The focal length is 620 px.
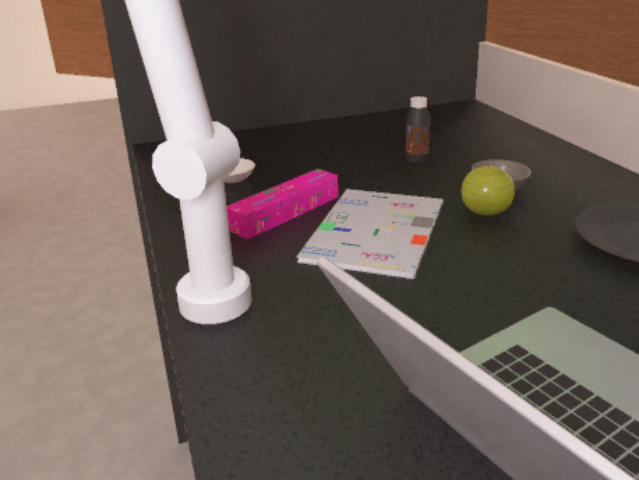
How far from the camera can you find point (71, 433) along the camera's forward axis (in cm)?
176.0

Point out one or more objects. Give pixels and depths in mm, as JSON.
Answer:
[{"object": "laptop", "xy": [600, 408], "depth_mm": 574}, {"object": "box", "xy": [281, 203], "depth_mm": 942}, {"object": "book", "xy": [374, 233], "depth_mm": 899}]

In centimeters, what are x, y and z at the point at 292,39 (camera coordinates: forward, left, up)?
(132.2, 5.8, 43.0)

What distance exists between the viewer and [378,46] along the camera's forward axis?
54.77 inches

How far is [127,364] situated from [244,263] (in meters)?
1.31

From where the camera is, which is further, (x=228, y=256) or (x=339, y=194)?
(x=339, y=194)

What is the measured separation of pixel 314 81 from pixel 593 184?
636 millimetres

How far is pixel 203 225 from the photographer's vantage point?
27.14 inches

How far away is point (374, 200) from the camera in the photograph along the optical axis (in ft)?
3.28

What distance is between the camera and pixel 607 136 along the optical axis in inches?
44.57

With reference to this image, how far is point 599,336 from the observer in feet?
2.19

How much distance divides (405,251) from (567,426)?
34.2cm

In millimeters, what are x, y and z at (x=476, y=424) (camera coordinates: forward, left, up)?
(478, -119, -139)

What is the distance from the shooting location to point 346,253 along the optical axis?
0.85 meters

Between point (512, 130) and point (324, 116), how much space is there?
16.47 inches

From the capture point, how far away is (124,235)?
2.81m
